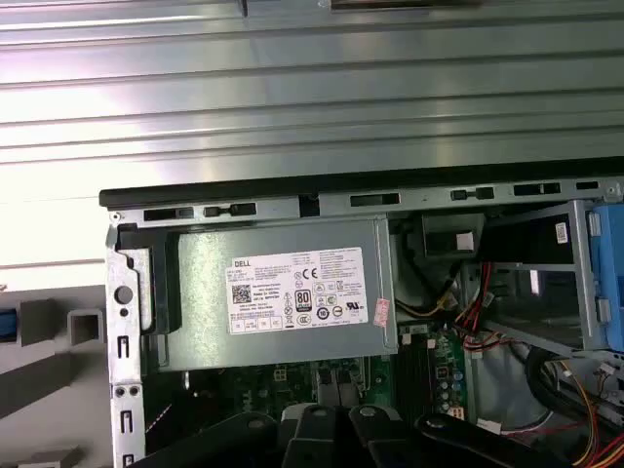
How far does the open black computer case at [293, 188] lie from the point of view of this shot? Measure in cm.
roughly 20.8 cm

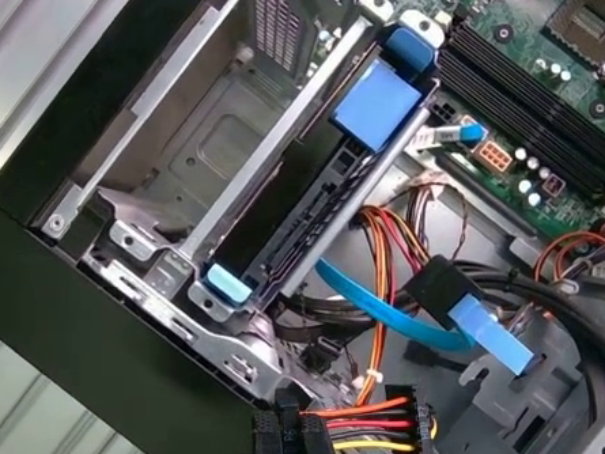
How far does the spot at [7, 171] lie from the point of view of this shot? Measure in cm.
roughly 16.8 cm

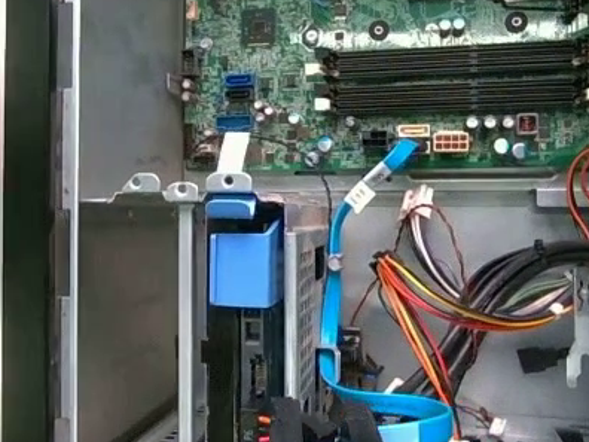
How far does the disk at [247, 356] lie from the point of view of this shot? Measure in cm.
roughly 21.4 cm

